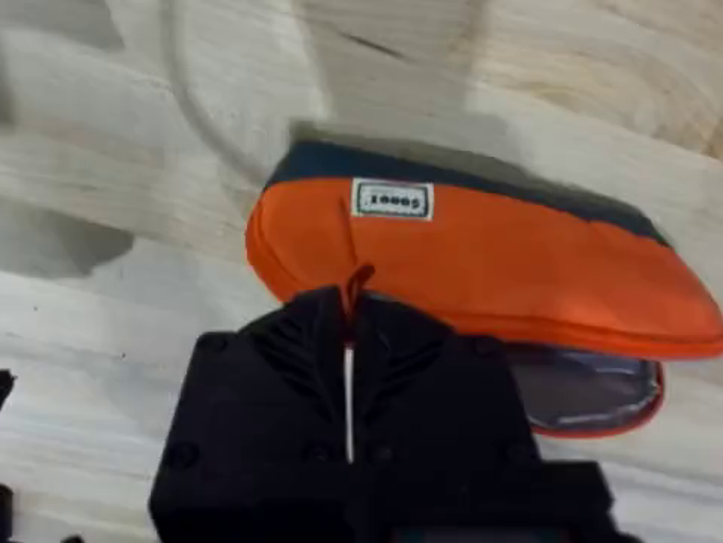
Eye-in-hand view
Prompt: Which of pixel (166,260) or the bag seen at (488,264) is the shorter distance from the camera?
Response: The bag seen at (488,264) sits closer.

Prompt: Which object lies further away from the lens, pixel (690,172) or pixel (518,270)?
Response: Pixel (690,172) is deeper.

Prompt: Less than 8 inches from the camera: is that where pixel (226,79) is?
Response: No.

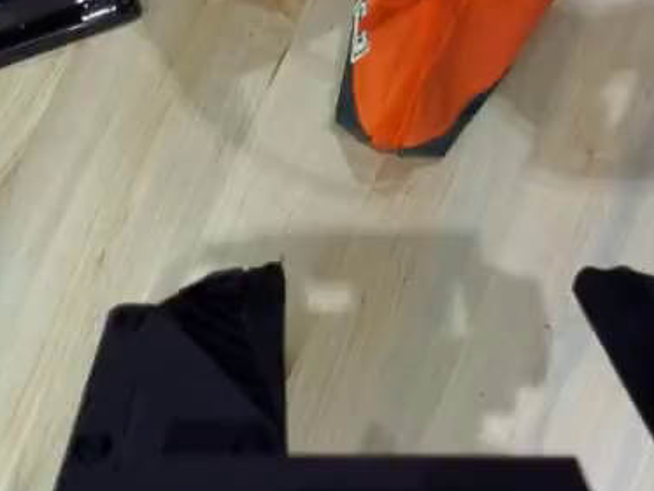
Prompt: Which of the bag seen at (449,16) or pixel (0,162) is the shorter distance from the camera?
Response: The bag seen at (449,16) sits closer.

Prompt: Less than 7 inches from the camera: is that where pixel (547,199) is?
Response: No.

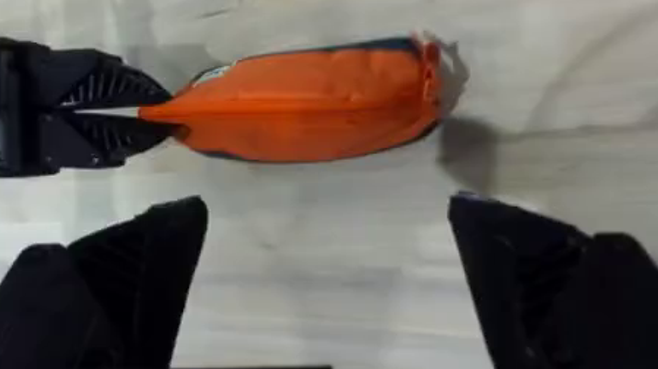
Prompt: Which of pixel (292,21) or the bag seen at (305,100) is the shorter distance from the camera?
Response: The bag seen at (305,100) sits closer.

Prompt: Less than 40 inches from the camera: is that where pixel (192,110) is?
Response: Yes.

